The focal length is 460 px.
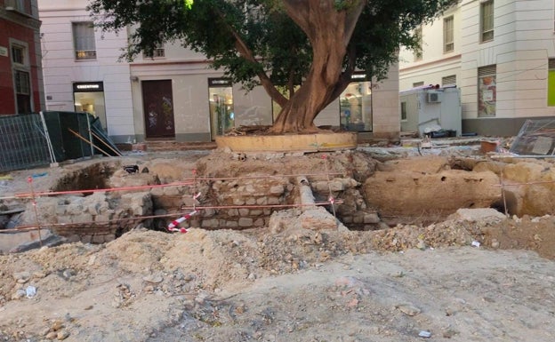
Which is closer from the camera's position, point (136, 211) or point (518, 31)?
point (136, 211)

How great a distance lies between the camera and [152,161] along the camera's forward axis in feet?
45.8

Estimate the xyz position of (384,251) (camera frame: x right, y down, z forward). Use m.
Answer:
(1.34, 1.01, 5.78)

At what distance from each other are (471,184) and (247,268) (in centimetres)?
703

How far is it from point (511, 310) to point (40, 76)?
1949 cm

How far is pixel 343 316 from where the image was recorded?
13.1 ft

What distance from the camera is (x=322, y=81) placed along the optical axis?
40.5 feet

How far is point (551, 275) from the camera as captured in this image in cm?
492

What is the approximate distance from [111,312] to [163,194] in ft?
20.1

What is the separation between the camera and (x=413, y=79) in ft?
93.2

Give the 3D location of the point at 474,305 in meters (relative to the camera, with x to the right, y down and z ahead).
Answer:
(1.79, 1.22, 4.21)

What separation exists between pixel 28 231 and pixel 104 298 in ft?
11.2

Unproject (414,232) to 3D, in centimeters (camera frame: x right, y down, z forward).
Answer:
(183, 82, 617)

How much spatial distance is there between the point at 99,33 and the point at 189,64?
4.29 metres

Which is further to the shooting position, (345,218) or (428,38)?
(428,38)

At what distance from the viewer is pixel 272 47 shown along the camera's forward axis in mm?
13758

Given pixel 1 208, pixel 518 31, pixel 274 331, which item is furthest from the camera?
pixel 518 31

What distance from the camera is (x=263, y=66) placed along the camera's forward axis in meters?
13.6

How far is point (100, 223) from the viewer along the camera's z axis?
27.8ft

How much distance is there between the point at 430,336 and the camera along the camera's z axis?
12.0ft

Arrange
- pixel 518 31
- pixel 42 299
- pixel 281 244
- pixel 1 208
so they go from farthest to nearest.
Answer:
pixel 518 31, pixel 1 208, pixel 281 244, pixel 42 299

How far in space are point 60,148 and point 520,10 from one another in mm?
18110

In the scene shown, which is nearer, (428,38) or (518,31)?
(518,31)
